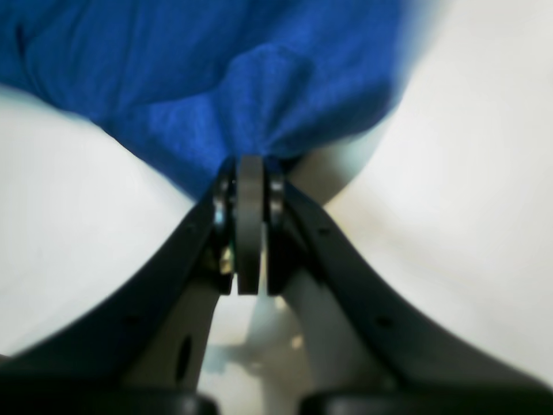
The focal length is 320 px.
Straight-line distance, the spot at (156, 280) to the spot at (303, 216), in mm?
about 44 millimeters
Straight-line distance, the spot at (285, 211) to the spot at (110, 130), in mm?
about 227 millimeters
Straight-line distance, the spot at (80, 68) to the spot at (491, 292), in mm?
about 365 millimeters
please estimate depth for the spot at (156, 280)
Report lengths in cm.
about 6.5 centimeters
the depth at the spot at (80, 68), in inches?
about 9.9 inches
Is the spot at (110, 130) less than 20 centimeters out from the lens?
no
